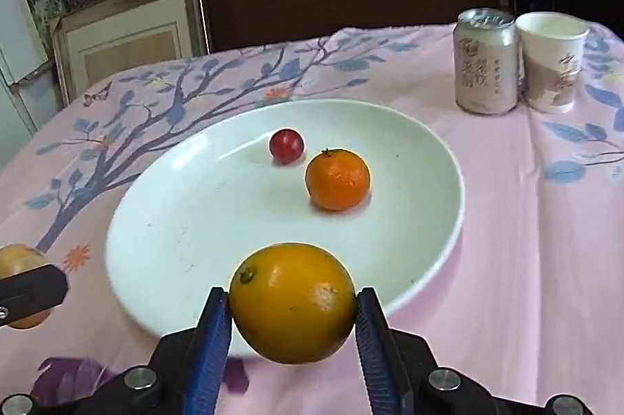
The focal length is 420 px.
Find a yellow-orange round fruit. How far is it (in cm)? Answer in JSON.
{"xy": [292, 302], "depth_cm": 11.6}
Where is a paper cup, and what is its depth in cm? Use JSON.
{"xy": [553, 61], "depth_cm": 31.2}
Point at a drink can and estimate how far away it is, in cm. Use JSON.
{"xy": [485, 61], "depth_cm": 33.7}
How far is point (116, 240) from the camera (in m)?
0.292
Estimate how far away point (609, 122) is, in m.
0.308
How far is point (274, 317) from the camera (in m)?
0.116
